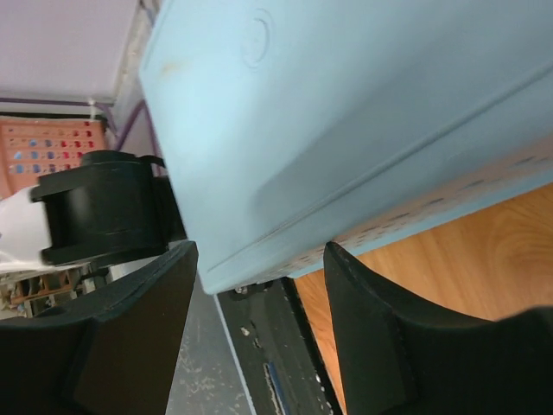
- What distance is the spot at pixel (535, 28) from the camera at? Measure in cm. A rough figure will do. Just the number.
= 8
- How much distance separates the camera from the spot at pixel (368, 25)? Measure in cm. A rough figure will do. Just the number.
= 11
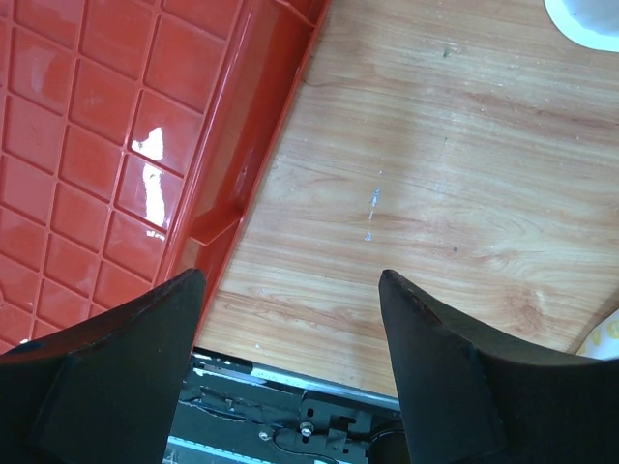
- What distance is the spot at pixel (468, 327) from the camera at? Measure in cm. A rough figure will do. Just the number.
= 9
- How much distance separates the camera from the spot at pixel (25, 272)? Measure in cm. A rough figure will do. Just the number.
= 26
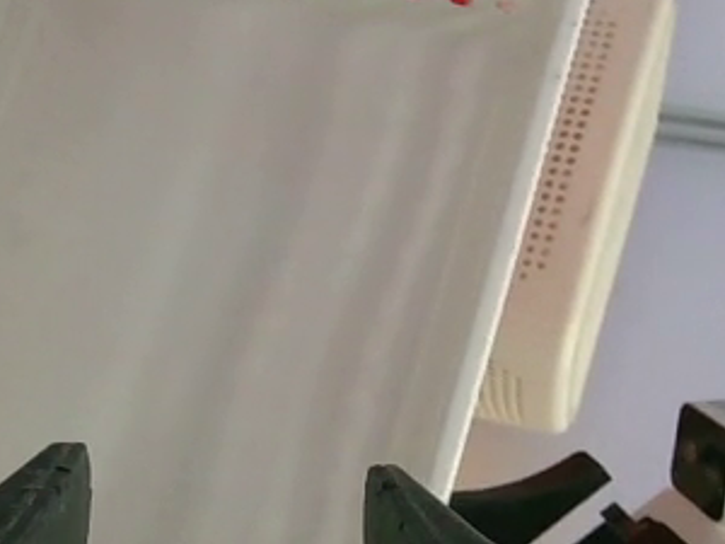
- What distance is the spot at pixel (622, 141) from the camera at? Measure in cm. A rough figure will do. Just the number.
= 73
- How much distance separates the camera from the spot at pixel (3, 35)? Measure in cm. A rough figure will do. Just the number.
= 32
